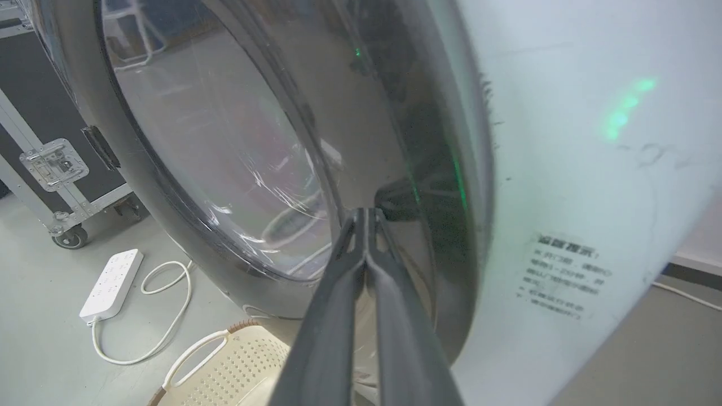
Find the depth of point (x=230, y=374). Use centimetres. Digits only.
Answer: 49.7
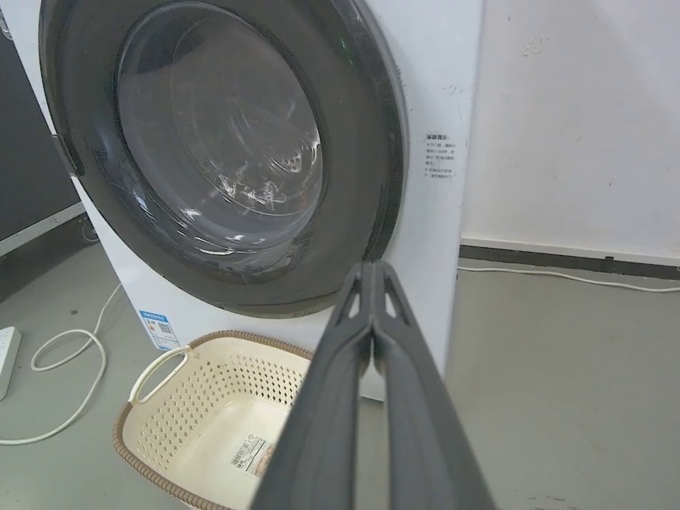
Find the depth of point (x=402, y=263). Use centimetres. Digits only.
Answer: 44.0
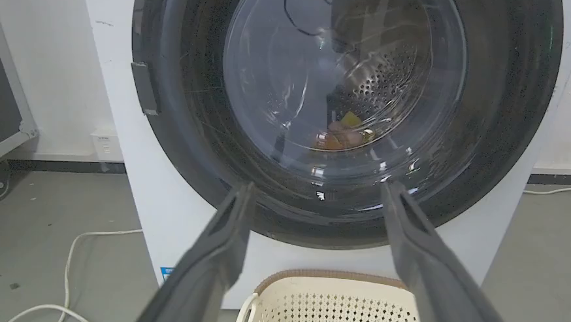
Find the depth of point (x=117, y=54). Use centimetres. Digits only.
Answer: 41.5
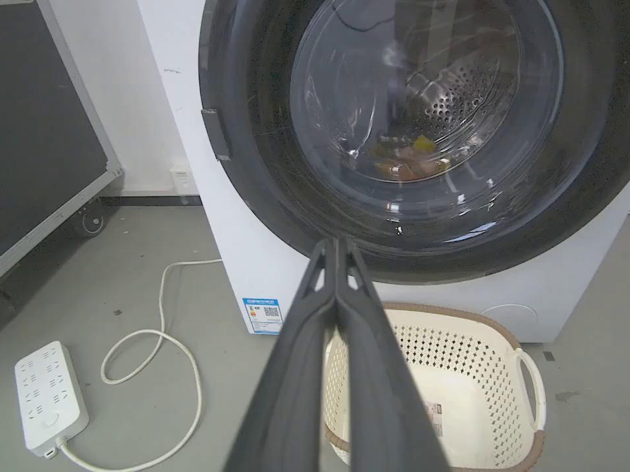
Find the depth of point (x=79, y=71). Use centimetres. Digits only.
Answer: 97.6
